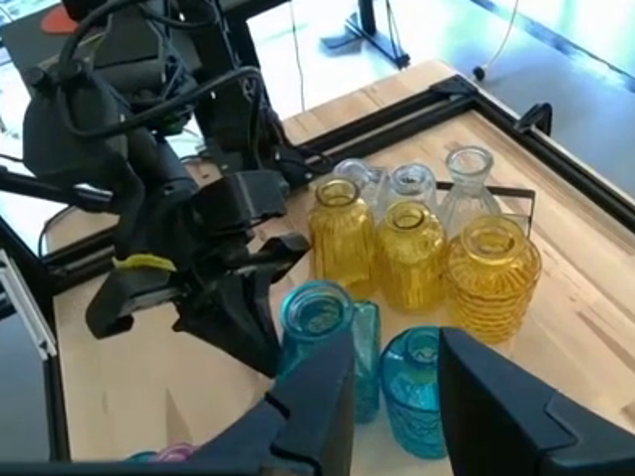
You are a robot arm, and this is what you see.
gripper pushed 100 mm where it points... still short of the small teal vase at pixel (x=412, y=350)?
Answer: Yes
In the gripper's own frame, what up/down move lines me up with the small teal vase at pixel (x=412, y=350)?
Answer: 118 mm down
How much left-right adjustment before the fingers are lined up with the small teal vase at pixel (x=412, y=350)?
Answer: 32 mm to the right
